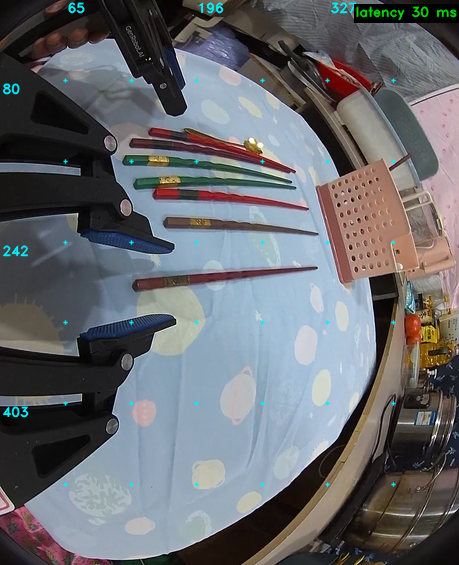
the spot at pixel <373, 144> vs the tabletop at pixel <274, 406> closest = the tabletop at pixel <274, 406>
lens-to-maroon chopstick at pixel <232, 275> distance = 18.7 cm
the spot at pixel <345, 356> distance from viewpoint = 30.8 cm
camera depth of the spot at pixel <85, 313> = 11.4 cm
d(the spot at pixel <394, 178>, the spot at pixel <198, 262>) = 75.3 cm
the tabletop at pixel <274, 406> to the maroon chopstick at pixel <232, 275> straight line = 14.0 cm
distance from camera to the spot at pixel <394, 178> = 49.0 cm
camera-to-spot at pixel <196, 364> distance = 15.3 cm
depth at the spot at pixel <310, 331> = 24.9 cm
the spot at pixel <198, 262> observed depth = 17.0 cm
